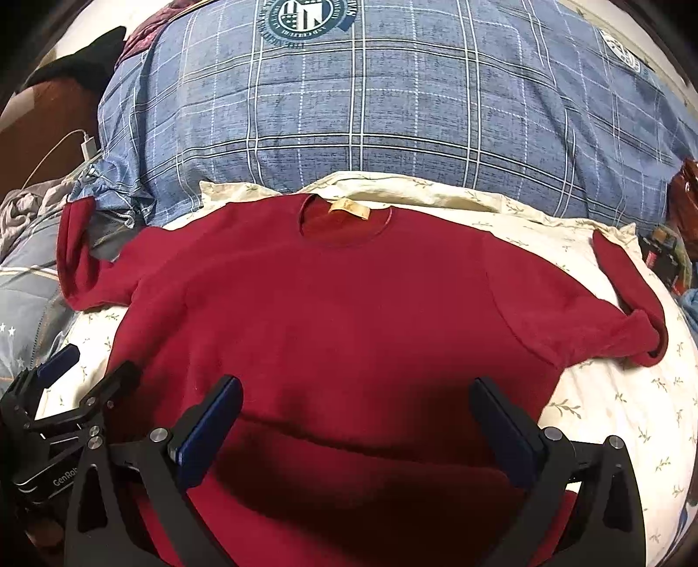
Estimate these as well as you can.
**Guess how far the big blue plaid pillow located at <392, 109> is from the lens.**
286 millimetres

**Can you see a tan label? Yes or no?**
yes

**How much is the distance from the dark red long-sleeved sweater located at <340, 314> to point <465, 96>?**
331 millimetres

